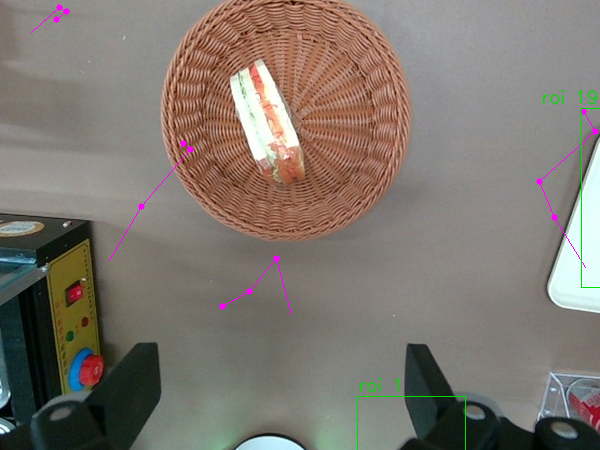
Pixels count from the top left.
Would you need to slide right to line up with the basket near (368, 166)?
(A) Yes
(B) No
(A) Yes
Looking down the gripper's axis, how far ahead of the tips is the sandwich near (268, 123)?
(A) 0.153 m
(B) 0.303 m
(B) 0.303 m
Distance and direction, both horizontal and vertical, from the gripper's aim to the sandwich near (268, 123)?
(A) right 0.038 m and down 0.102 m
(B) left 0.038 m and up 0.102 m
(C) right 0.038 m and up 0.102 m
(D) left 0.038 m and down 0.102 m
(B) left 0.038 m and up 0.102 m
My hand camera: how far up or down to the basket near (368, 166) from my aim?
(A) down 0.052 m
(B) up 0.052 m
(B) up 0.052 m
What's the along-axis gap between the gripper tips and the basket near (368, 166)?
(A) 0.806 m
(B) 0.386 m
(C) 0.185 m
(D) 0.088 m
(B) 0.386 m
